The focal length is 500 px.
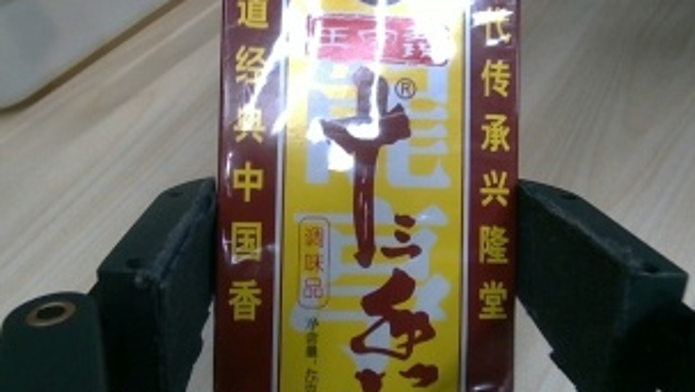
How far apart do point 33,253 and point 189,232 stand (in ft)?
0.402

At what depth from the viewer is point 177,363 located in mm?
69

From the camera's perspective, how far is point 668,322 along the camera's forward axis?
6.9cm

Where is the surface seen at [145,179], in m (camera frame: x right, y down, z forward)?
(-0.075, -0.006, 0.181)

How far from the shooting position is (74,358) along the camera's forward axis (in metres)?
0.054

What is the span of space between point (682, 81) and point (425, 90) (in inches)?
7.02

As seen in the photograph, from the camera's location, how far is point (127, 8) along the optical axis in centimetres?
20.4

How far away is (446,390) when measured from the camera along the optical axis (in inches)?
3.59

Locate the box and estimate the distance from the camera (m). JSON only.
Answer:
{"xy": [365, 138], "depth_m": 0.092}

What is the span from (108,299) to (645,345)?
2.84 inches

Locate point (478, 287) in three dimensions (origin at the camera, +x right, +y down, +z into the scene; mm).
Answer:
(24, 17, 93)

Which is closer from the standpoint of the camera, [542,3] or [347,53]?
[347,53]

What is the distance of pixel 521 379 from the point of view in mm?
151

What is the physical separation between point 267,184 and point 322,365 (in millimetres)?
33

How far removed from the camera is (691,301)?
0.164 meters

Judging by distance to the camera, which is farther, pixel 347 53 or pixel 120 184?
pixel 120 184

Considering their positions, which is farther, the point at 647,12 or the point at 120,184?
the point at 647,12

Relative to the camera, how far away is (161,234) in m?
0.072
